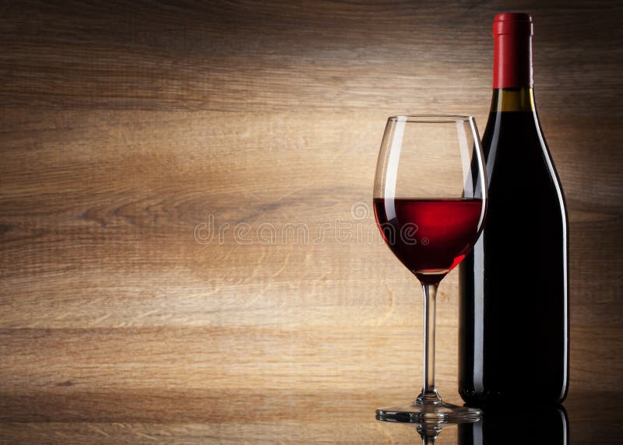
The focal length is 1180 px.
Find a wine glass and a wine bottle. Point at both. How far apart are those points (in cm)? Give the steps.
Wine glass: at (430, 225), depth ≈ 84.5 cm
Wine bottle: at (515, 247), depth ≈ 91.6 cm
Difference in the image plane ≈ 7.5 cm
Depth difference = 91.6 − 84.5 = 7.1 cm
Distance = √(difference in the image plane² + depth difference²) = √(7.5² + 7.1²) = 10.3 cm
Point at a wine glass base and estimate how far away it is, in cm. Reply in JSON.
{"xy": [428, 413], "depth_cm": 83.9}
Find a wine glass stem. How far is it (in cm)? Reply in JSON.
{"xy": [429, 348], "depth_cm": 86.6}
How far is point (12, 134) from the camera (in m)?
1.021
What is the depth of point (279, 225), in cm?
104.0
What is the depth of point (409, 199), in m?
0.843
